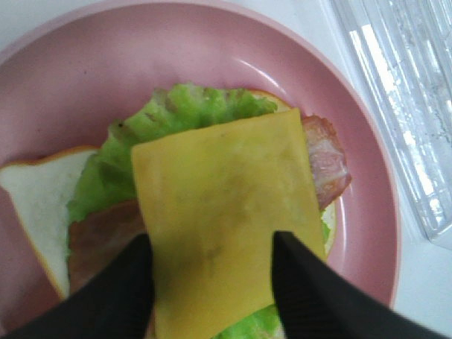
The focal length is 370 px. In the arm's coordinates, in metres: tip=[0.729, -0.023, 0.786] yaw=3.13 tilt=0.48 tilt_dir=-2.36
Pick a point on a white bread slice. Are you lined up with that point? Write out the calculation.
White bread slice: at (35, 186)
Going straight down, the gripper lands at: (205, 254)
Offset right in the image: about -0.055 m
Offset up in the image: about 0.021 m
Image right, in the arm's axes = (cos(yaw), sin(yaw)) = (cos(3.13), sin(3.13)) = (-1.000, 0.012)
Image up, in the arm's axes = (-sin(yaw), cos(yaw)) = (-0.012, -1.000)
Move = offset right * image right + offset up * image up = -0.055 * (-1.000, 0.012) + 0.021 * (-0.012, -1.000) = (0.055, -0.022) m
New position = tip + move = (0.729, -0.023) + (0.055, -0.022) = (0.784, -0.045) m
Distance to move = sqrt(0.055^2 + (-0.022)^2) = 0.059 m
Lined up (within 0.02 m)? 0.059 >= 0.02, so no
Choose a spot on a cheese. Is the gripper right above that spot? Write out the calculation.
Cheese: at (221, 223)
Going straight down, the gripper lands at: (205, 254)
Offset right in the image: about 0.006 m
Offset up in the image: about 0.010 m
Image right, in the arm's axes = (cos(yaw), sin(yaw)) = (cos(3.13), sin(3.13)) = (-1.000, 0.012)
Image up, in the arm's axes = (-sin(yaw), cos(yaw)) = (-0.012, -1.000)
Move = offset right * image right + offset up * image up = 0.006 * (-1.000, 0.012) + 0.010 * (-0.012, -1.000) = (-0.006, -0.010) m
New position = tip + move = (0.729, -0.023) + (-0.006, -0.010) = (0.723, -0.033) m
Distance to move = sqrt((-0.006)^2 + (-0.010)^2) = 0.012 m
Lined up (within 0.02 m)? 0.012 < 0.02, so yes
